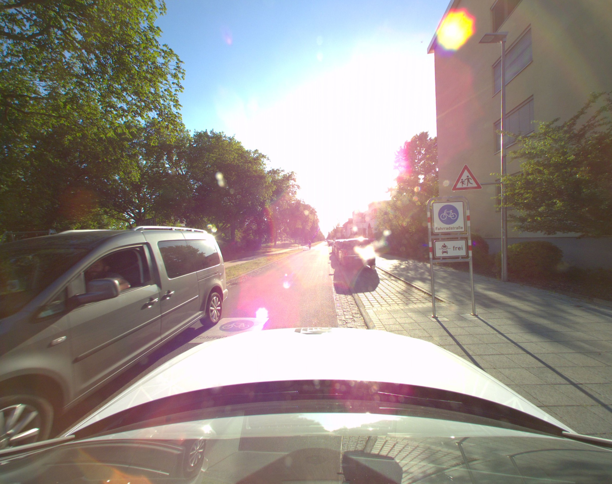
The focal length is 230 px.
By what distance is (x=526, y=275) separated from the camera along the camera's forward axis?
671 centimetres

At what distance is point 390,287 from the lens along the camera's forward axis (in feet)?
23.7

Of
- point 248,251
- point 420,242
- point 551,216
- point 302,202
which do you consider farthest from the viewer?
point 302,202

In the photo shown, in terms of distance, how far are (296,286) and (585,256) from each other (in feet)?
30.5

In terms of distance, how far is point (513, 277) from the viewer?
689cm

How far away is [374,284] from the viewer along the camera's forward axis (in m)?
7.97

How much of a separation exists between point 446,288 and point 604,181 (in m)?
3.79

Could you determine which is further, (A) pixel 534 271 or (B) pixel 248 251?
(B) pixel 248 251

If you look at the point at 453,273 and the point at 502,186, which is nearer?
the point at 502,186

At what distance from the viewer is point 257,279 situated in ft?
33.4

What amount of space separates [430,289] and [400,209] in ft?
41.9

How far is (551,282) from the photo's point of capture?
582 centimetres

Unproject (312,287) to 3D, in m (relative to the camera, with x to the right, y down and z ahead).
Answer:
(0.07, 1.57, 7.79)

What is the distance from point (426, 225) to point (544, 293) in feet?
11.5

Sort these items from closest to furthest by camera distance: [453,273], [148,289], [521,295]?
[148,289], [521,295], [453,273]

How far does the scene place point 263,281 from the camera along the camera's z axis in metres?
9.32

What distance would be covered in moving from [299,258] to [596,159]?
1817 centimetres

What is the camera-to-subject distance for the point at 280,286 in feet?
26.1

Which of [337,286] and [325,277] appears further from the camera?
[325,277]

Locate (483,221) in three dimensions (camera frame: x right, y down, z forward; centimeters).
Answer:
(918, -102, 1210)

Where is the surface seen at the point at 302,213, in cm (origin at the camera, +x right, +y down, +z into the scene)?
(-156, -512, 4425)

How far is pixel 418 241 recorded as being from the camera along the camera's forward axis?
16.5 metres

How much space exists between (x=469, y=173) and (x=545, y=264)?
3.19m
